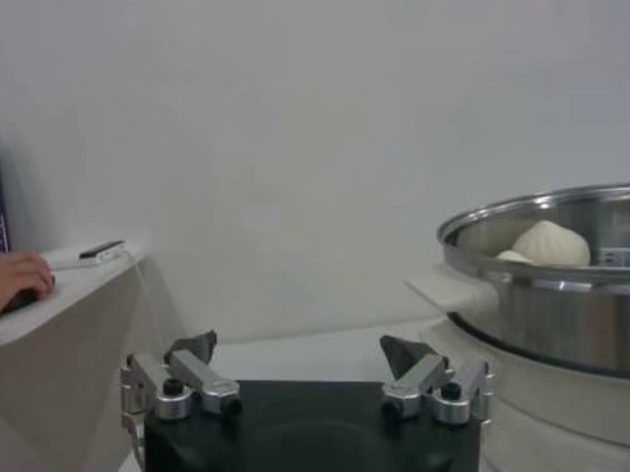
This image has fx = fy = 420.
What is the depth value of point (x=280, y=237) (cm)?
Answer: approximately 72.5 cm
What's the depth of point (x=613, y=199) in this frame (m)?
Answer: approximately 0.463 m
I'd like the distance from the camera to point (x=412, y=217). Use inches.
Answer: approximately 27.8 in
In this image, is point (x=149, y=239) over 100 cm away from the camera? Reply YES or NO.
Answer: NO
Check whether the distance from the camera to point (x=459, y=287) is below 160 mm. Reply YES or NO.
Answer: NO
